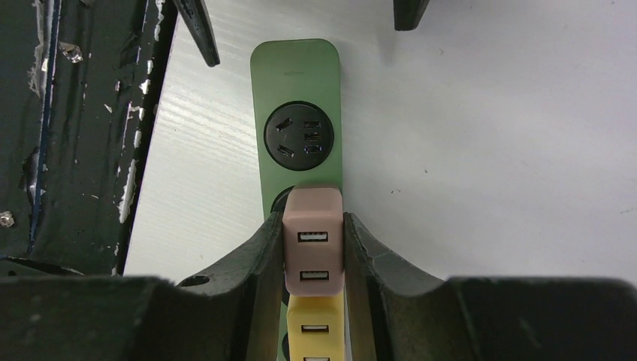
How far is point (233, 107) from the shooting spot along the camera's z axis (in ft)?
0.658

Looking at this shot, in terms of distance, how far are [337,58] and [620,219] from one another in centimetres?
20.6

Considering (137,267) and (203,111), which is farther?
(137,267)

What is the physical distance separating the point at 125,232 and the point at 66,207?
0.043 m

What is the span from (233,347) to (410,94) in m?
0.171

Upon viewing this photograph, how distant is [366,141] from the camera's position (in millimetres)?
201

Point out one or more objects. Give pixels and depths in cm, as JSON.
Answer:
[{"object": "yellow plug", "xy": [315, 331], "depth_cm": 14.8}, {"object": "green power strip", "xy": [294, 83], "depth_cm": 16.3}]

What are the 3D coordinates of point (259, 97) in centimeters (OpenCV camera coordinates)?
(-2.9, -4.3, 16.6)

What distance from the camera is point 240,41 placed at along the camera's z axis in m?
0.190

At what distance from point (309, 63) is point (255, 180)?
0.085 m

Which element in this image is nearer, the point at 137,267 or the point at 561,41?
the point at 561,41

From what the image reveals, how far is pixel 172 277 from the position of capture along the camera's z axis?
23.4 cm

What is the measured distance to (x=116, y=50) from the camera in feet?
0.639

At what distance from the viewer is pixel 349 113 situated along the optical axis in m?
0.197

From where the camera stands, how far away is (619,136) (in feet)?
0.628

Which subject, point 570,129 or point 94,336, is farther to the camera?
point 570,129

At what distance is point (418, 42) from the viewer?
185mm

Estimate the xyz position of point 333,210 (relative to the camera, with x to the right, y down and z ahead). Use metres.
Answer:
(0.007, 0.012, 0.135)
